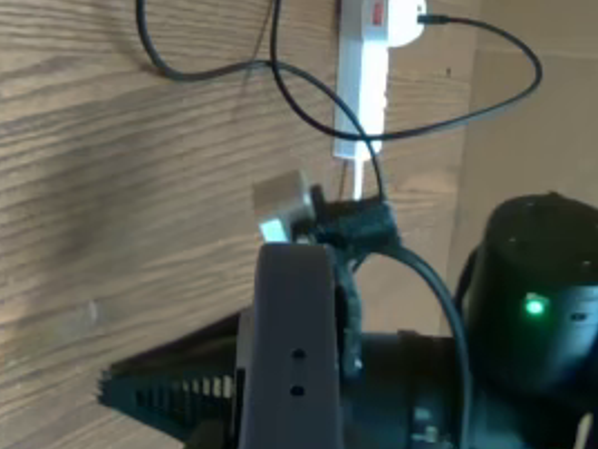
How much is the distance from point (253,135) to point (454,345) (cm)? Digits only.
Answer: 24.6
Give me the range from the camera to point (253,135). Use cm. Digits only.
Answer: 51.4
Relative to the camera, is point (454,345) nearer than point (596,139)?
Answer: yes
